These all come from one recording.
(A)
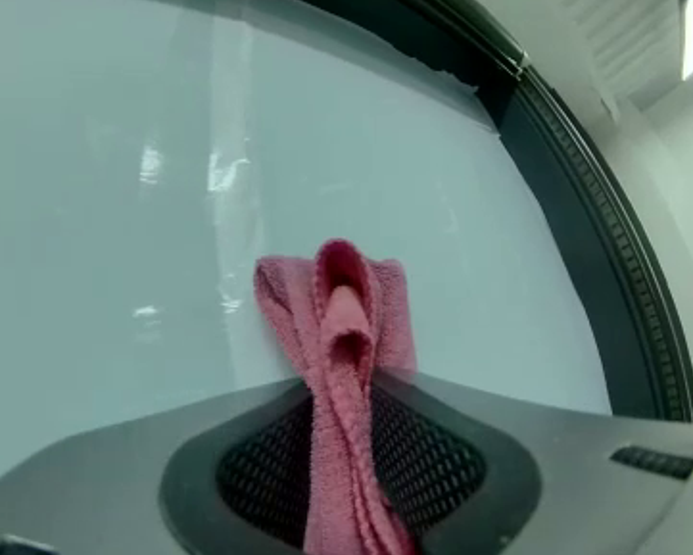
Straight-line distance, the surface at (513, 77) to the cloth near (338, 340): 48.0cm.
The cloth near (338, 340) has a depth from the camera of 9.8cm.
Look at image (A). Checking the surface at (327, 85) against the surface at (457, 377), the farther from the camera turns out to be the surface at (327, 85).
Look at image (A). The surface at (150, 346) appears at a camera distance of 8.7cm.
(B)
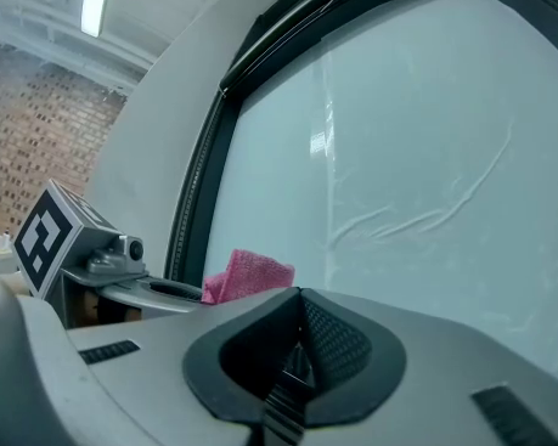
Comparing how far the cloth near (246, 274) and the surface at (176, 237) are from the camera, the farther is the surface at (176, 237).
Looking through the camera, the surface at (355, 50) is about 26.2cm away.
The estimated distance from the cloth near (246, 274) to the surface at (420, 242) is 17.2cm.
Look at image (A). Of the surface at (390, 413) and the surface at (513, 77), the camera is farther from the surface at (513, 77).
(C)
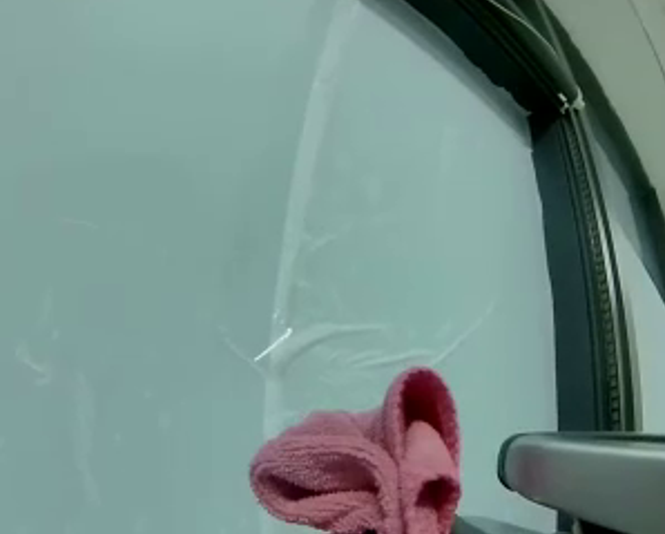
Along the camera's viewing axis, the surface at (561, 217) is 46.6cm out.
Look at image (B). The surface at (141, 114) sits 45.7cm from the camera.
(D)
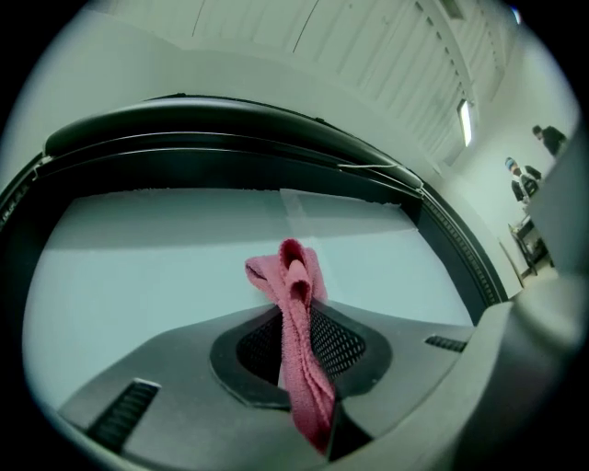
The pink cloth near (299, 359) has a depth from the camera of 7.8cm.
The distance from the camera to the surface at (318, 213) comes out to 21.5cm.
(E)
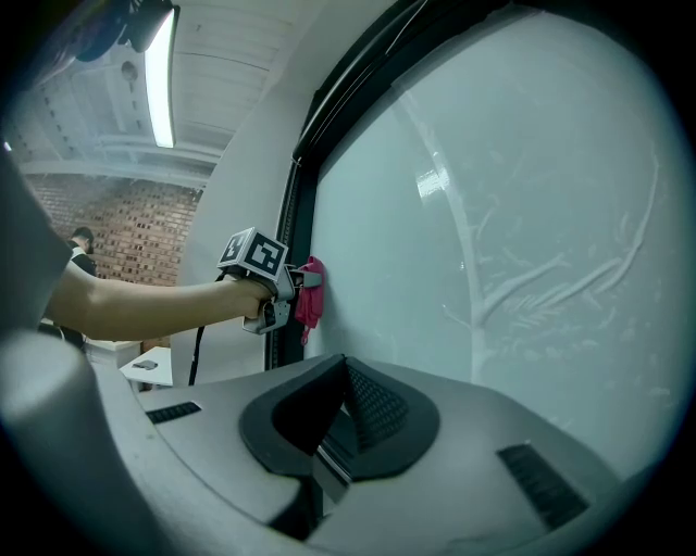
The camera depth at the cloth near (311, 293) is 33.2cm.
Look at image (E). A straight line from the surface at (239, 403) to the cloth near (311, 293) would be 28.7cm long.
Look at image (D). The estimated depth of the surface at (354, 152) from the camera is 19.4cm.
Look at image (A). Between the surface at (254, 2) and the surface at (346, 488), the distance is 34.4cm.
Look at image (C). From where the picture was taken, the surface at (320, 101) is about 31.0cm away.
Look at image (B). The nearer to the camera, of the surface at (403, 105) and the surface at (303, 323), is the surface at (303, 323).
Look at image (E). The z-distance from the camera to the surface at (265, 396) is 5.5cm.
